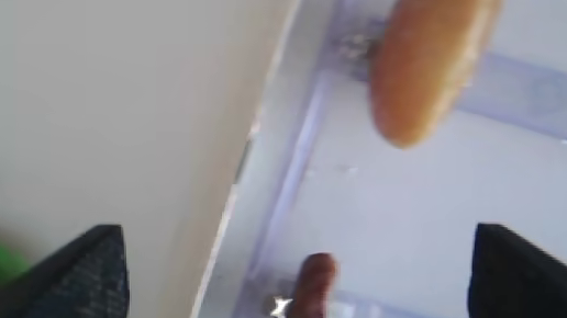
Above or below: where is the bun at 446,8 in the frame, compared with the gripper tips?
Above.
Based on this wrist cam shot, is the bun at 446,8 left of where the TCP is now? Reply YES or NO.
NO.
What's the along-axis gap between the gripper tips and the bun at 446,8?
10.3 cm.
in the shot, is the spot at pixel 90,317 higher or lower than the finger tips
Lower.
